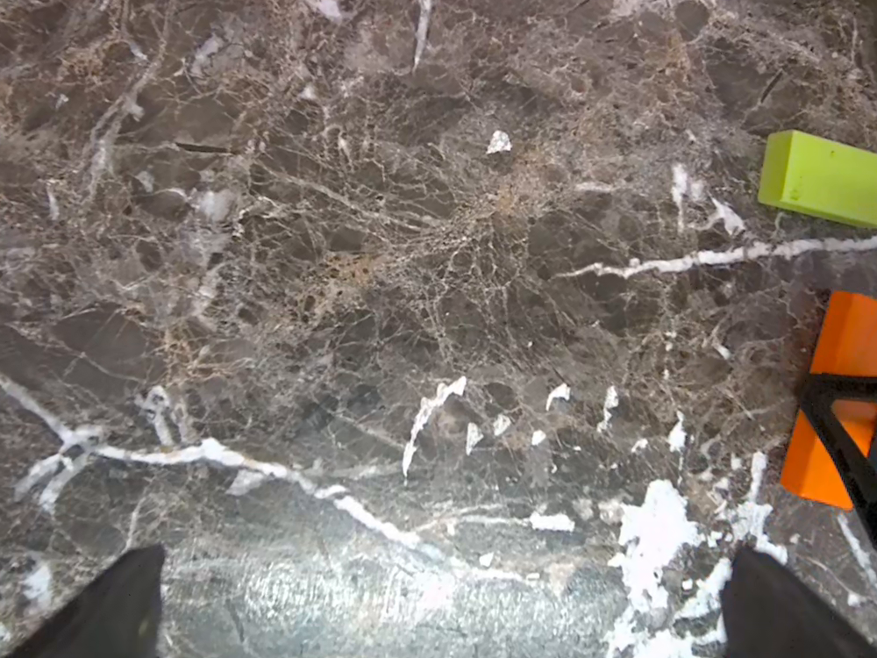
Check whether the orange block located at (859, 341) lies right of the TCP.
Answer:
Yes.
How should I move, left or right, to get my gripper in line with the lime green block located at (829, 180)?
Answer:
right
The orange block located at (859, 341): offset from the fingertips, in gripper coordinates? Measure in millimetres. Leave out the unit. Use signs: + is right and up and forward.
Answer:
(186, -65, 157)
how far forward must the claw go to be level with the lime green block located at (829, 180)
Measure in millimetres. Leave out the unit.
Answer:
183
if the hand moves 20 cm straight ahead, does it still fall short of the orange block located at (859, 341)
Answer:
No.
